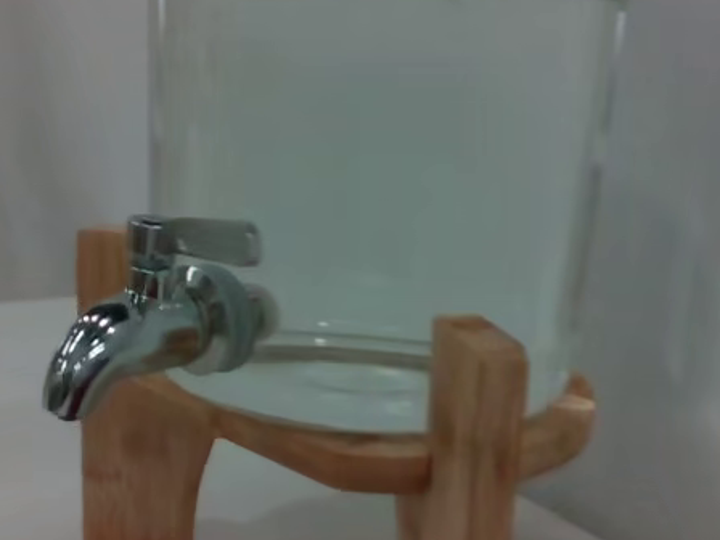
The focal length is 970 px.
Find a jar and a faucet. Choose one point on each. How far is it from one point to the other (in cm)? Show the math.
Jar: pixel (396, 110), depth ≈ 26.9 cm
Faucet: pixel (188, 315), depth ≈ 27.8 cm
Offset in the image plane ≈ 8.2 cm
Depth offset = 27.8 - 26.9 = 0.9 cm
Straight-line distance = √(offset in the image plane² + depth offset²) = √(8.2² + 0.9²) = 8.2 cm
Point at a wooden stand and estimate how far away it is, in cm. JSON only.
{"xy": [454, 476], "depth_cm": 26.7}
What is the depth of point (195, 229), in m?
0.251
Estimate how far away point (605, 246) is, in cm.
44.1
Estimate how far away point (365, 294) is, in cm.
29.0
